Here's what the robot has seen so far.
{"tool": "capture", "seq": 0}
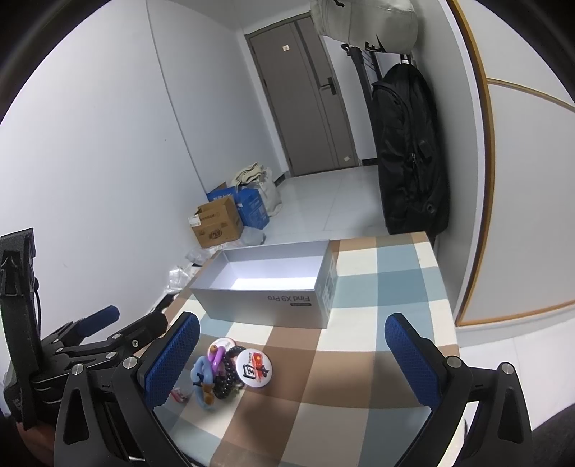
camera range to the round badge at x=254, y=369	19.9cm.
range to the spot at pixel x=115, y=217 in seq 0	81.6cm.
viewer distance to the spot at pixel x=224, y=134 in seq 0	161.4cm.
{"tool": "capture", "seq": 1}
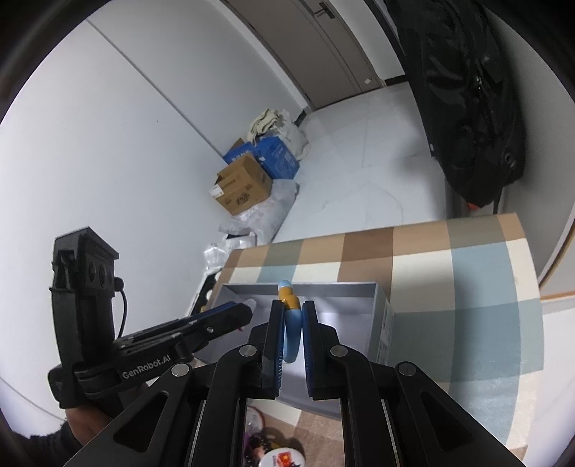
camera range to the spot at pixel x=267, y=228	106.7cm.
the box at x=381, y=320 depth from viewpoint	14.5cm.
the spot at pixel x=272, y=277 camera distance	30.7cm.
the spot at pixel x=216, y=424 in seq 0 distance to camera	16.3cm.
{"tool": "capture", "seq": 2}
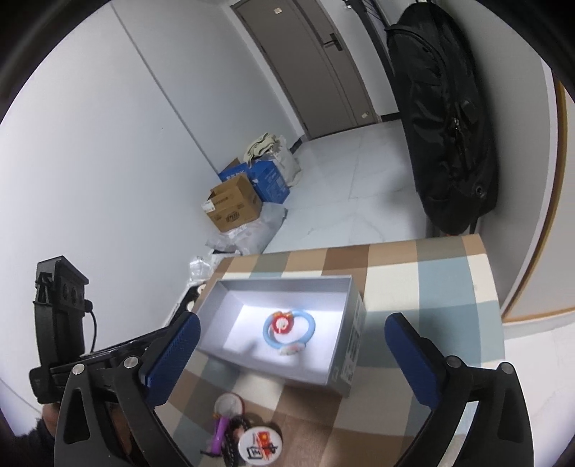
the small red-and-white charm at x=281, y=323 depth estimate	24.6cm.
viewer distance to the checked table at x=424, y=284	20.9cm.
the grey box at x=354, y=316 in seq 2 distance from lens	18.5cm.
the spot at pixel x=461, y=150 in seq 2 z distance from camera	24.7cm.
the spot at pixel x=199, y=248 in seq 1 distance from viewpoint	111.2cm.
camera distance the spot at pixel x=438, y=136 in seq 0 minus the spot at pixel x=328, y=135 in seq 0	-189.8cm.
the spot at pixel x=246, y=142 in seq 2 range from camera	159.6cm.
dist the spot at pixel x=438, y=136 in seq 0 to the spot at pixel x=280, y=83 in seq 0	238.6cm.
